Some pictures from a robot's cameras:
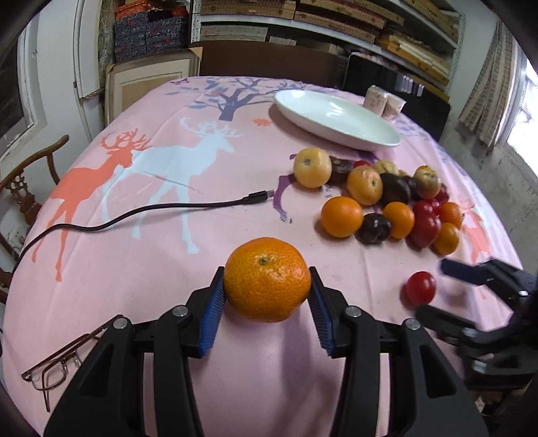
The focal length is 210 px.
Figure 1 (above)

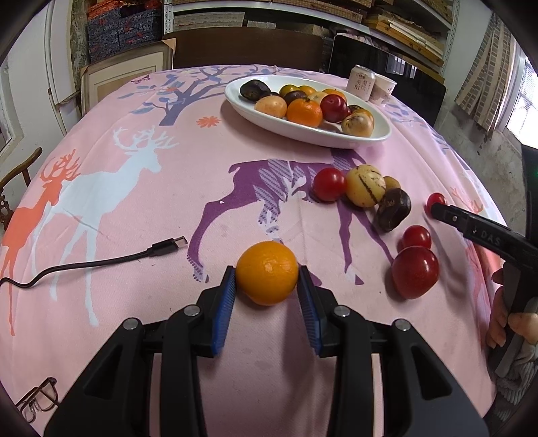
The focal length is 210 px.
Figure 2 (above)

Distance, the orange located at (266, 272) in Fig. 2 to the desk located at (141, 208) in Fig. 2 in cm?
12.2 centimetres
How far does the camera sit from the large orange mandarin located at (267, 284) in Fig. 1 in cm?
9.0 centimetres
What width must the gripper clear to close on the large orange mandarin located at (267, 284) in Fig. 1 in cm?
4.4 centimetres
